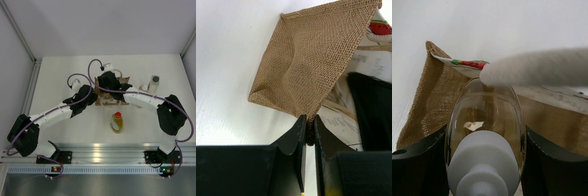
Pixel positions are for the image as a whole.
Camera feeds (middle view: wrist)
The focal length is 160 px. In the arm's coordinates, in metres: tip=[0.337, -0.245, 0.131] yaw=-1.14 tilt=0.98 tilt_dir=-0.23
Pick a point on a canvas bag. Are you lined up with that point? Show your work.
Canvas bag: pixel (310, 61)
Going straight down, the gripper lands at: (284, 111)
Gap right in the image ≈ 0.006 m
Gap up in the image ≈ 0.053 m
Image right, in the arm's axes = (cos(yaw), sin(yaw)) = (cos(-1.14), sin(-1.14)) = (0.418, -0.909)
Image up, in the arm's axes = (-sin(yaw), cos(yaw)) = (0.909, 0.418)
Move = gap right × image right + gap up × image up = 0.006 × (0.418, -0.909) + 0.053 × (0.909, 0.418) = (0.051, 0.017) m
Goal = tip + move = (0.337, -0.245) + (0.051, 0.017) = (0.388, -0.228) m
Distance to move = √(0.051² + 0.017²) = 0.054 m
Lined up (within 0.02 m)? 0.054 ≥ 0.02, so no
